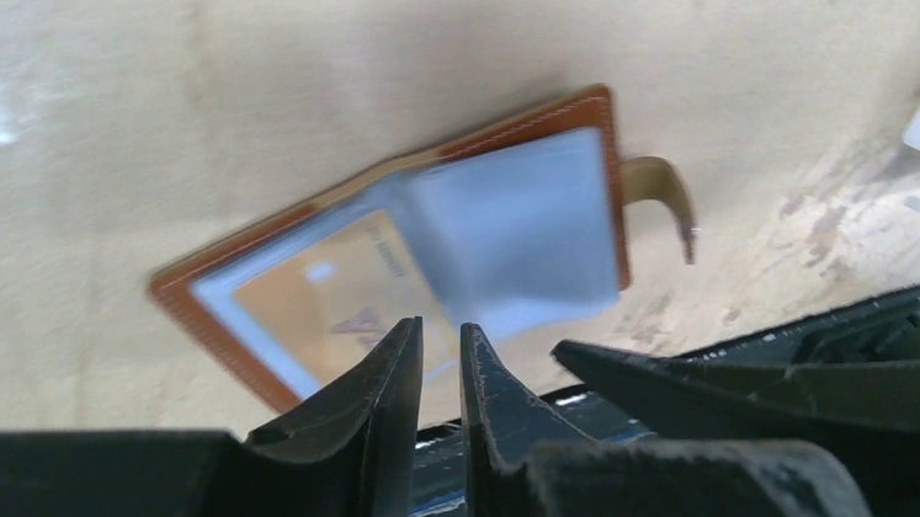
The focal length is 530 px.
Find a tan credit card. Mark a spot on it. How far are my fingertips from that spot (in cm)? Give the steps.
Where the fingertips would meet: pixel (440, 331), depth ≈ 14.8 cm
Tan credit card: pixel (335, 296), depth ≈ 18.0 cm
Ahead = object depth - fingertip depth = 18.0 - 14.8 = 3.2 cm
Right of the fingertips ≈ -3.8 cm
Down from the fingertips ≈ -0.7 cm
Total distance = sqrt(ahead^2 + right^2 + down^2) = sqrt(3.2^2 + (-3.8)^2 + (-0.7)^2) = 5.0 cm
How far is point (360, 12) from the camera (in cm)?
14.0
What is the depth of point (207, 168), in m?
0.15
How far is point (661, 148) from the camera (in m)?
0.21
